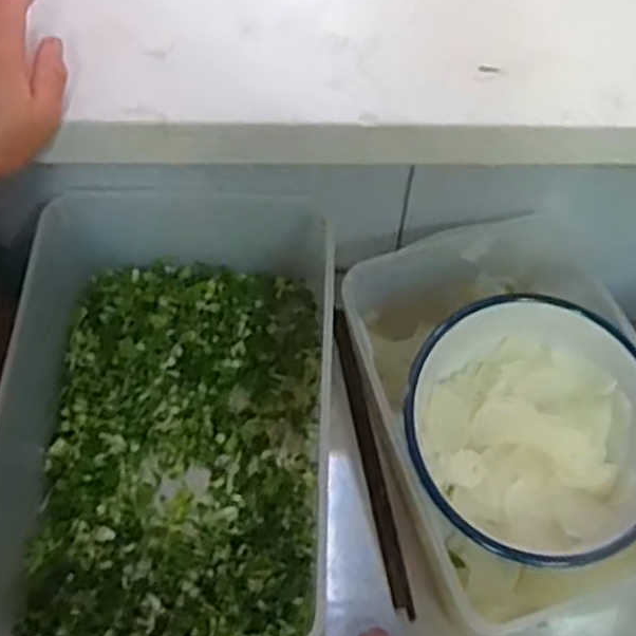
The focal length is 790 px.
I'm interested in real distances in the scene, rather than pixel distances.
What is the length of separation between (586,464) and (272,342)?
259mm

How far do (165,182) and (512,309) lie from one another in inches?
11.15

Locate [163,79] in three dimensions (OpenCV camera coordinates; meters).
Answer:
(-0.100, -0.155, 0.506)

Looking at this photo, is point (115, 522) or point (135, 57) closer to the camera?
point (135, 57)

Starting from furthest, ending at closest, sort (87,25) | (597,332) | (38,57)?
(597,332)
(87,25)
(38,57)

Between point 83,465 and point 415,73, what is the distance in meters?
0.372

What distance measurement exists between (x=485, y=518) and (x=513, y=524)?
0.067ft

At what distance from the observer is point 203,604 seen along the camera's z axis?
0.553 m

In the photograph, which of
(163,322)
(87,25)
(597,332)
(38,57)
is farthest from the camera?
(163,322)

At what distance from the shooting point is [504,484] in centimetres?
55.5

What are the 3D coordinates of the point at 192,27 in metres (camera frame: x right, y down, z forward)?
(-0.085, -0.197, 0.525)

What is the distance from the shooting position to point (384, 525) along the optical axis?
0.611 m

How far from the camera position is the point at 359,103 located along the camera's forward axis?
50.1 cm

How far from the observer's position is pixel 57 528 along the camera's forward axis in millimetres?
596

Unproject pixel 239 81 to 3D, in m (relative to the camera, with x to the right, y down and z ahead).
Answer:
(-0.051, -0.154, 0.505)

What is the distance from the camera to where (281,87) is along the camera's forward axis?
0.504 metres

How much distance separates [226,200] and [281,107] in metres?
0.149

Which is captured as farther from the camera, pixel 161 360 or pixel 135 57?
pixel 161 360

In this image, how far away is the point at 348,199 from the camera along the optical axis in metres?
0.631

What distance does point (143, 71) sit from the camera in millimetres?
507

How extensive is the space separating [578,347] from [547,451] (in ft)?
0.268

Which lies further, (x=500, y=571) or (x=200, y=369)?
(x=200, y=369)

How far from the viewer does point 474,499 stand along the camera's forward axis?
548 millimetres
